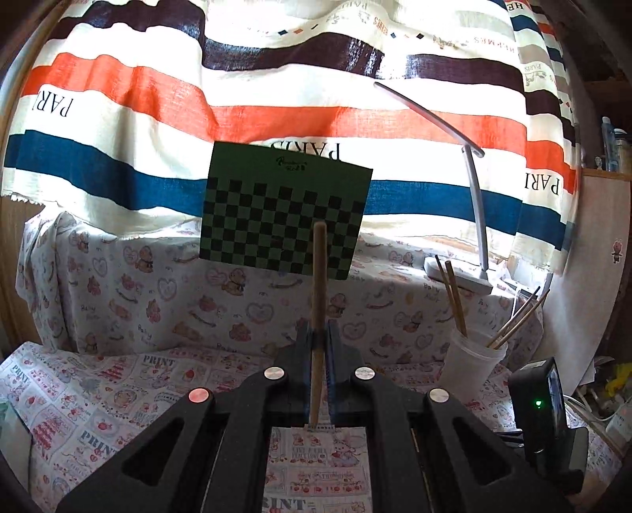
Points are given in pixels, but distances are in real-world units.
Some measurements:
**Question:** Please determine how far apart the spot at (495,379) and the spot at (302,198) are. Tell me briefly.
**Answer:** Roughly 46.4cm.

**Question:** Please determine how far apart the spot at (484,228) and the spot at (181,207) are. Tell me briefly.
**Answer:** Roughly 48.0cm.

**Question:** Please determine how far apart the spot at (388,293) and the spot at (236,181) are. Tell me briefly.
**Answer:** Roughly 23.8cm.

**Question:** I want to know how far the spot at (302,198) is from the camera. Tell me briefly.
**Answer:** Somewhere near 24.5cm.

**Question:** Would you say the spot at (181,207) lies more than 20cm from where the camera is?
**Answer:** Yes.

**Question:** Camera distance of the spot at (468,442)? Tell me briefly.
**Answer:** Roughly 4.2cm.

